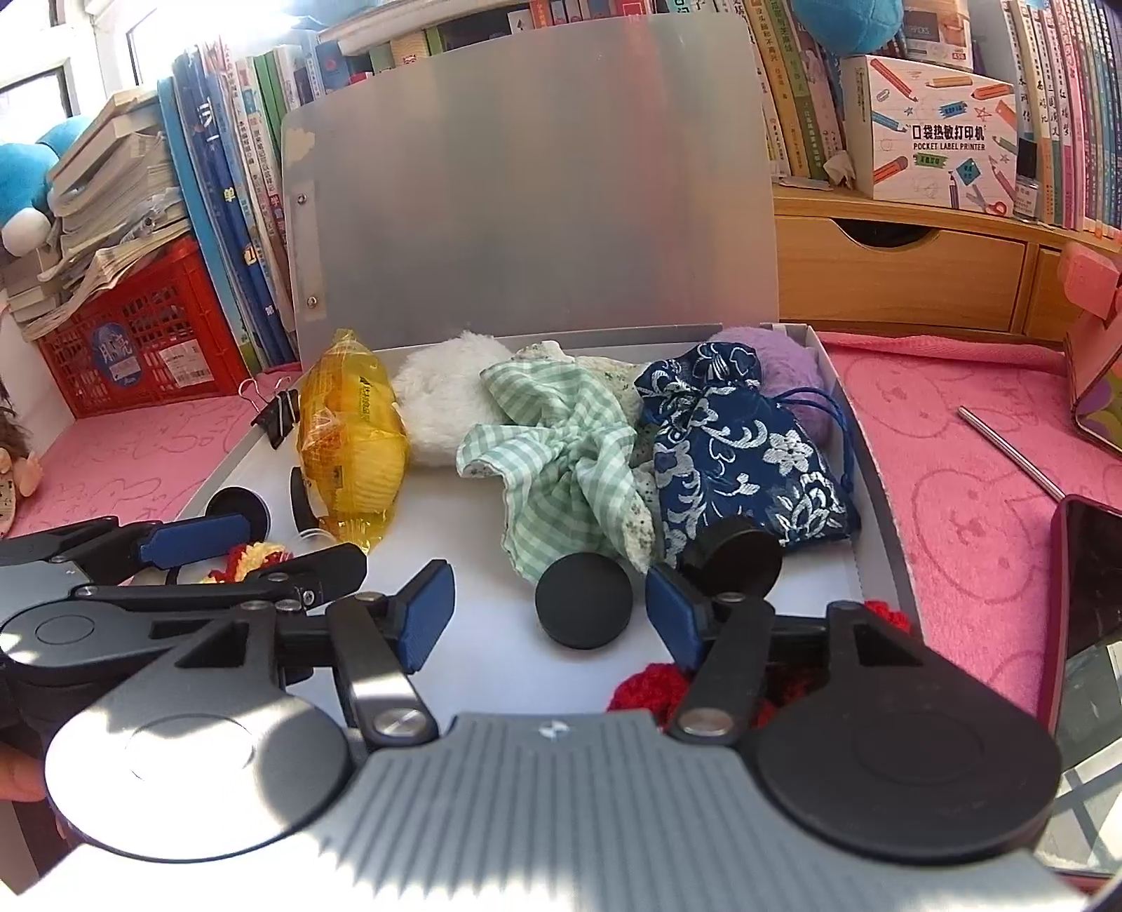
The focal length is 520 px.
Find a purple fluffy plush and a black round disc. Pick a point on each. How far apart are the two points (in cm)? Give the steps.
Purple fluffy plush: at (789, 365), depth ≈ 21.7 cm
Black round disc: at (582, 596), depth ≈ 17.2 cm
Offset across the image ≈ 13.0 cm
Depth offset = 21.7 - 17.2 = 4.5 cm
Straight-line distance = √(offset across the image² + depth offset²) = √(13.0² + 4.5²) = 13.8 cm
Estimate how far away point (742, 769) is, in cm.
4.6
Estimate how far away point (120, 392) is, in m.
0.433
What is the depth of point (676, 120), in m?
0.242
